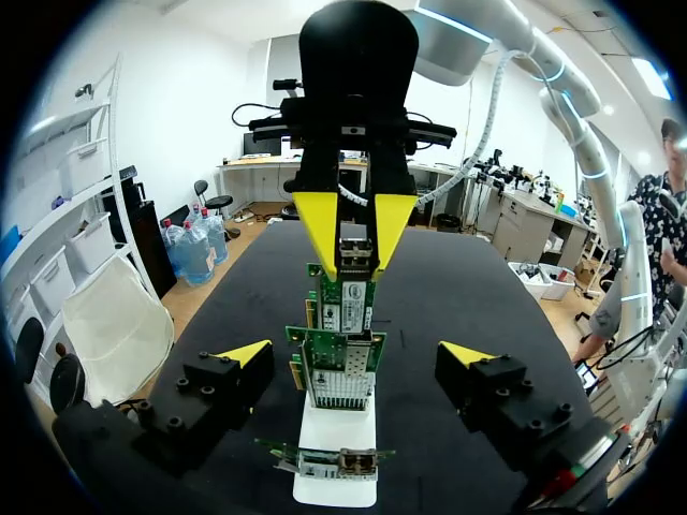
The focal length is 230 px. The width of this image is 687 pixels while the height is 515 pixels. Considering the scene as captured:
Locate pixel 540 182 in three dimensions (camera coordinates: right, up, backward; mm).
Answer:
(2389, 1019, -2020)

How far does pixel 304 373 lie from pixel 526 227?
202.3 cm

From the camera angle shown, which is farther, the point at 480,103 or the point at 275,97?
the point at 275,97

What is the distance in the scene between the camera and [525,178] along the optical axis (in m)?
1.56

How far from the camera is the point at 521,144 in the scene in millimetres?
2154

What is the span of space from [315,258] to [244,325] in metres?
0.23

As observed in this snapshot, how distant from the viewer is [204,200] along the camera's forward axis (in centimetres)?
201.4

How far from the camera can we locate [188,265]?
1.43 m

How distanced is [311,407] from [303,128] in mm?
267

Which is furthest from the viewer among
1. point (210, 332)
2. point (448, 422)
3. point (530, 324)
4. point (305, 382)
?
point (530, 324)

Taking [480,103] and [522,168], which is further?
[480,103]

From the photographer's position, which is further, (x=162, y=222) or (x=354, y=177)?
(x=354, y=177)

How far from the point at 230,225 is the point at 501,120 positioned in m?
3.77

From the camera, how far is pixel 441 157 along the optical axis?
254.6 cm

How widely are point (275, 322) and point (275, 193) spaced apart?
311.4 cm

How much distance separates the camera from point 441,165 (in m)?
2.40

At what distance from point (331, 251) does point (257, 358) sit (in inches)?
2.63

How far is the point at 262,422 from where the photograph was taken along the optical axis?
0.19 meters

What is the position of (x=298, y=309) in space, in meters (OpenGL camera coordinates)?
(-0.090, -0.077, -0.358)

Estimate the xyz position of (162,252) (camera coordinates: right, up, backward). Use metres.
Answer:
(-1.486, 0.076, -1.288)

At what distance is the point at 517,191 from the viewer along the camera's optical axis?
1.92 m

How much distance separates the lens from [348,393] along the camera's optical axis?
17.9 centimetres

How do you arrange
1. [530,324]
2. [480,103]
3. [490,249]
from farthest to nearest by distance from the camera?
[480,103]
[490,249]
[530,324]
